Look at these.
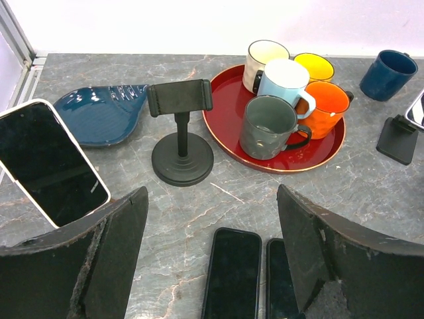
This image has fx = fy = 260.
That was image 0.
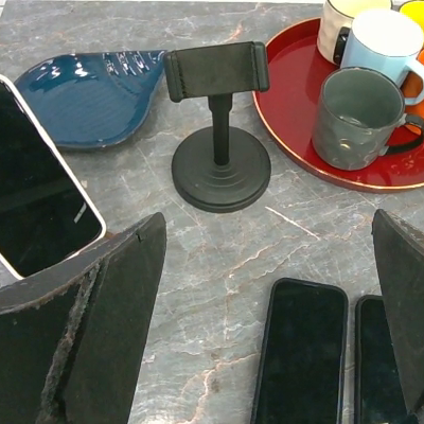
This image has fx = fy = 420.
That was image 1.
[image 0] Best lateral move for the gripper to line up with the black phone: right.
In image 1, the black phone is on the right.
